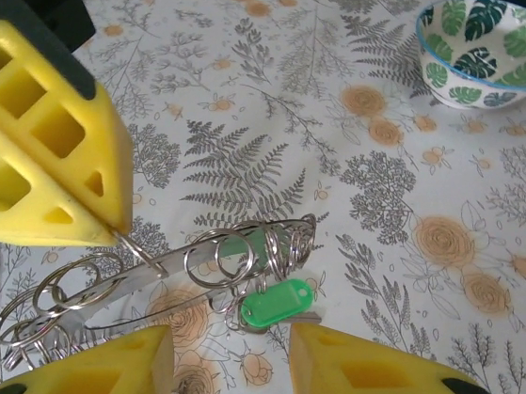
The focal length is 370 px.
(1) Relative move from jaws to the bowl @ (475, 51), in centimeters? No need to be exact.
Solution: right: 24 / up: 5 / forward: 31
